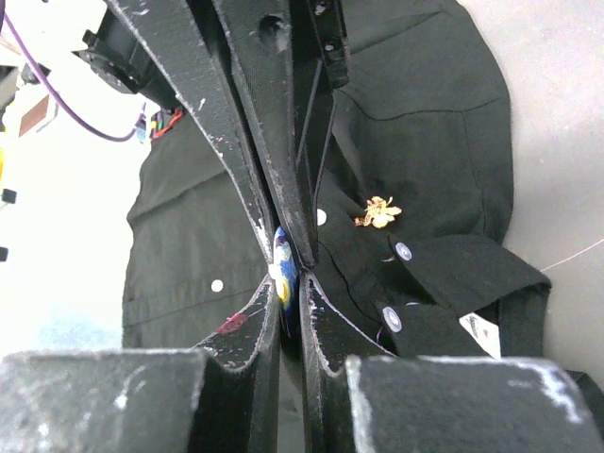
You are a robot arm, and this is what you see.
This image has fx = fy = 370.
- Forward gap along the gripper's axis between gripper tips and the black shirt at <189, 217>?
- 21.0 centimetres
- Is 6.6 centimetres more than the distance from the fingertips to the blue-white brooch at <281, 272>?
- Yep
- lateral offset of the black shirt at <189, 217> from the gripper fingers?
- Left: 12.8 centimetres
